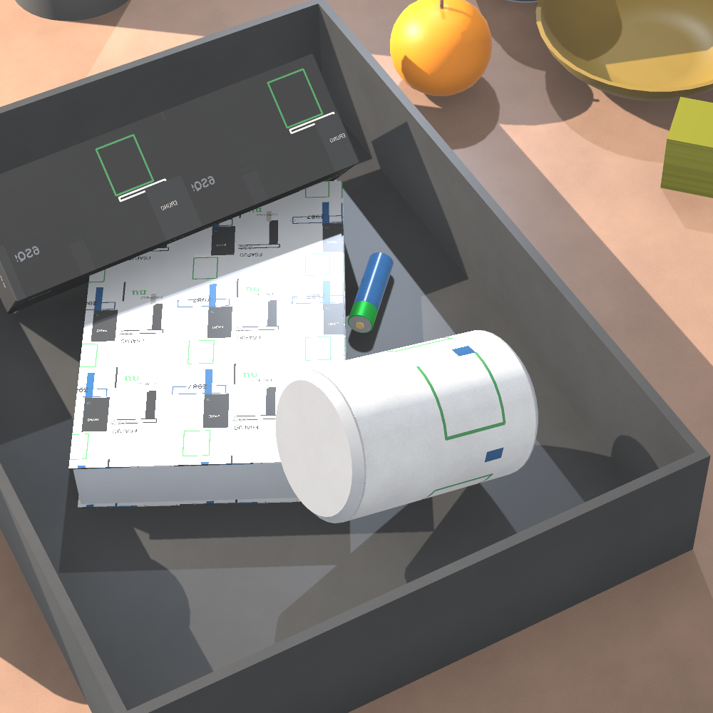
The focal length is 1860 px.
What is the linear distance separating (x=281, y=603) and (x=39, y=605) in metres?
0.119

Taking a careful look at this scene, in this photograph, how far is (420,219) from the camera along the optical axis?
1.082 m

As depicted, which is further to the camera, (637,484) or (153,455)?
(153,455)

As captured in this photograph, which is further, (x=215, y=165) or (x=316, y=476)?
(x=215, y=165)

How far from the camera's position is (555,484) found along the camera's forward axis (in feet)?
3.119

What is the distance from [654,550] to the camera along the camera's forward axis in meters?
0.906

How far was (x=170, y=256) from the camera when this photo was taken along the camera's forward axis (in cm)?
102.0

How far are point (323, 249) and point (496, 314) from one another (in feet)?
0.337

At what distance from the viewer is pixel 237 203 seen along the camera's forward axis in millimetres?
1010

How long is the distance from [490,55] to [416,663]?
0.430 metres

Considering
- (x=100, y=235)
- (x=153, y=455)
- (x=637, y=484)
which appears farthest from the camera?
(x=100, y=235)

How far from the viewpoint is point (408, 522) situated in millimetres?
937

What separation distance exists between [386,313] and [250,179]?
0.106 m

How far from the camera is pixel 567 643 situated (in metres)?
0.891

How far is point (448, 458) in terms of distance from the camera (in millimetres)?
873

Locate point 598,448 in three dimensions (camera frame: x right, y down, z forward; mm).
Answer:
(126, 48, 966)

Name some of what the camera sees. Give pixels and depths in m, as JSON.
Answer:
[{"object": "battery", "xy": [370, 292], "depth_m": 1.024}, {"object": "book", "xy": [207, 356], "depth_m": 0.970}]

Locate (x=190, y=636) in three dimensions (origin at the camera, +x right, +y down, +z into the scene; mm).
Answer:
(-80, 135, 895)
